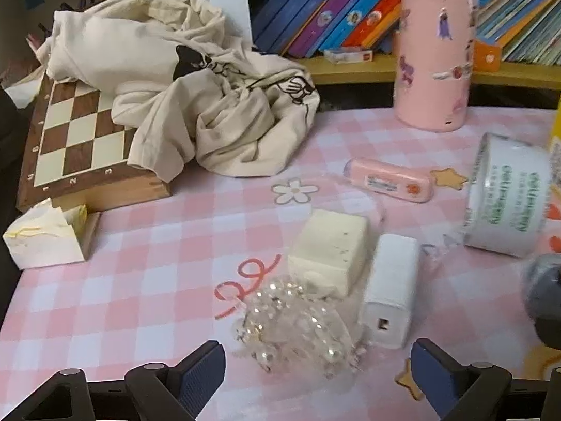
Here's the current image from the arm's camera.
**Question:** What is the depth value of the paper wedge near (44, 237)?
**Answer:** Roughly 10.1 inches from the viewpoint.

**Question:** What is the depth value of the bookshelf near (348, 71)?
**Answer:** Roughly 17.3 inches from the viewpoint.

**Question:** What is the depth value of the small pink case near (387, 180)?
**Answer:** Roughly 12.3 inches from the viewpoint.

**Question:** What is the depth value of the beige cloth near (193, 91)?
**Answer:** Roughly 11.8 inches from the viewpoint.

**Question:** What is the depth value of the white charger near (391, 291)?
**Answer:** Roughly 7.8 inches from the viewpoint.

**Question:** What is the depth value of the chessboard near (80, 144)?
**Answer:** Roughly 11.5 inches from the viewpoint.

